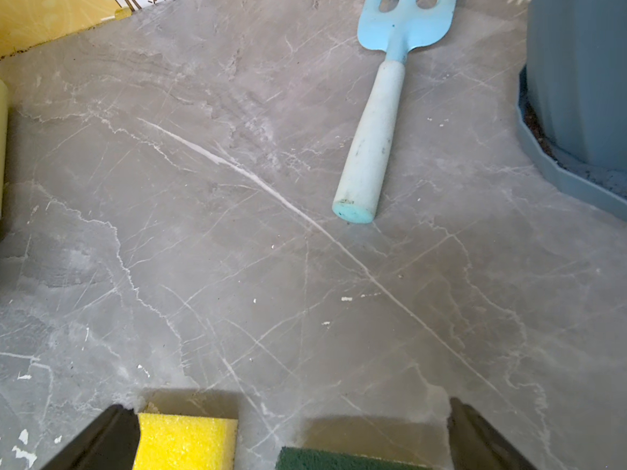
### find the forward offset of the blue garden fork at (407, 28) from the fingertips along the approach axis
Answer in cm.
21.3cm.

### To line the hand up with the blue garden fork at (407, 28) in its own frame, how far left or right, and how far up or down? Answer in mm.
84mm to the right, then 85mm up.

